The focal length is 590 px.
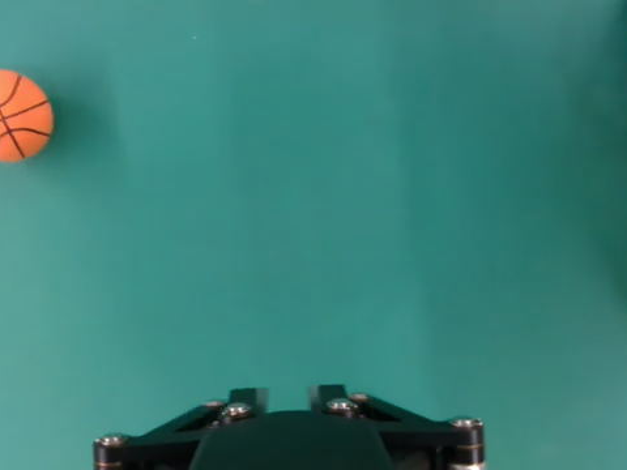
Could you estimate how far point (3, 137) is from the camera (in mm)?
379

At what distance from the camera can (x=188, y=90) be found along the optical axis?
0.428m

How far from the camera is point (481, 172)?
42.7 centimetres

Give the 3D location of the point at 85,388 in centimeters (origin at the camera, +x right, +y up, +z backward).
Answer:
(-17.1, -11.5, -43.8)

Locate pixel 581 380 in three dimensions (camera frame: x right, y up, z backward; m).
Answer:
(0.193, -0.105, -0.431)

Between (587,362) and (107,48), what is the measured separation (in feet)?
1.356

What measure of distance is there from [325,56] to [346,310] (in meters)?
0.184

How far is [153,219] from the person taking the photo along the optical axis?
1.416 ft

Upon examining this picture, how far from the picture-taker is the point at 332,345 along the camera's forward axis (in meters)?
0.433

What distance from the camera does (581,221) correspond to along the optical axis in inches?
16.85

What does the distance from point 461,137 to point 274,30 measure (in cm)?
15.4

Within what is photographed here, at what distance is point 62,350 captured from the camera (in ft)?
1.433

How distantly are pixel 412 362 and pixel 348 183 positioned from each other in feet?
0.455

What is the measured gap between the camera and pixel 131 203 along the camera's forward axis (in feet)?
1.415

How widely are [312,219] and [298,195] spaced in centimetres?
2.1

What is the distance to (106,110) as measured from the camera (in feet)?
1.407

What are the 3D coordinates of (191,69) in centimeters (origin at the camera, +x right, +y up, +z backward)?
(-8.8, 12.0, -42.7)

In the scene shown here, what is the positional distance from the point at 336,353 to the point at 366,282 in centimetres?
5.7
